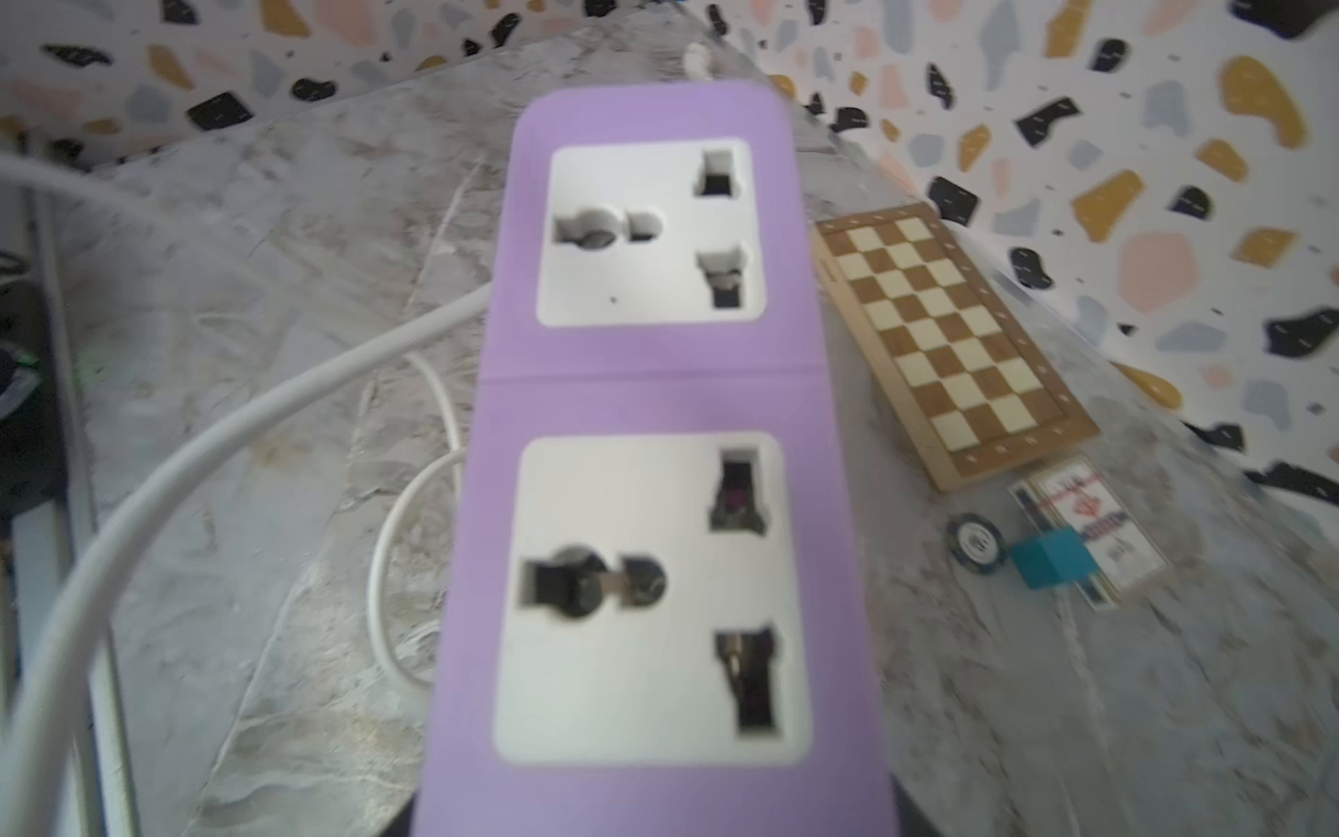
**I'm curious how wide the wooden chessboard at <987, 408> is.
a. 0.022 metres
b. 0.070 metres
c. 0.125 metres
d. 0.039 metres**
c.

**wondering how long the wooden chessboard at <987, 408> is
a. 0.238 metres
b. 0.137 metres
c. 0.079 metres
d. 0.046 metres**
a.

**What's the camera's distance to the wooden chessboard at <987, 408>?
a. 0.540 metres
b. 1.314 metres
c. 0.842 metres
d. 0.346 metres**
d.

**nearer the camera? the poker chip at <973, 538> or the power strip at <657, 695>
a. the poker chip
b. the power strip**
b.

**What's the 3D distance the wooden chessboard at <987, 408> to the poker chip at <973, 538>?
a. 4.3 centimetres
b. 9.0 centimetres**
b.

